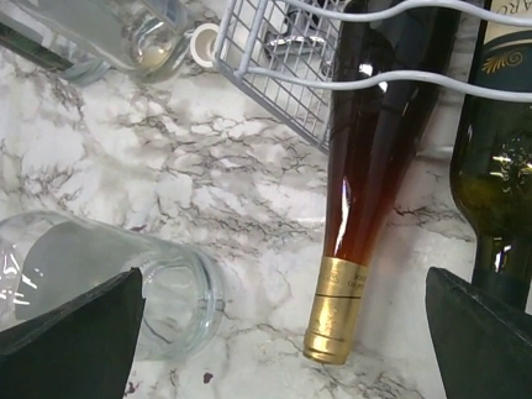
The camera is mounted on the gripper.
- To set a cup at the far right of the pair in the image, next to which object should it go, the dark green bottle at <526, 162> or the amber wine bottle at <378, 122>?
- the dark green bottle
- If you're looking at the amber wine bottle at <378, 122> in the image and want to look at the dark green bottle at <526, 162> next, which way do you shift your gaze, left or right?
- right
